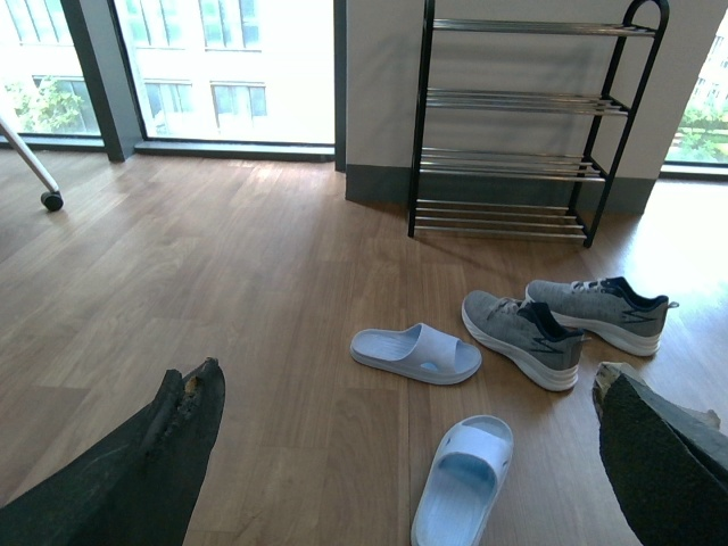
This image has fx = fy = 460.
[request] What's the camera's distance to the surface at x=709, y=289?
[reply] 1027 millimetres
[request] how far away is the surface at x=643, y=503 from the camera in this shot
[reply] 84 millimetres
[request] If I'm looking through this camera, how far away is the surface at x=188, y=162?
[reply] 1734 millimetres
[request] the depth at the surface at x=429, y=243?
[reply] 1193 millimetres
[request] Please verify whether the lens is less than 2000 millimetres from the surface at x=93, y=288.
[reply] Yes
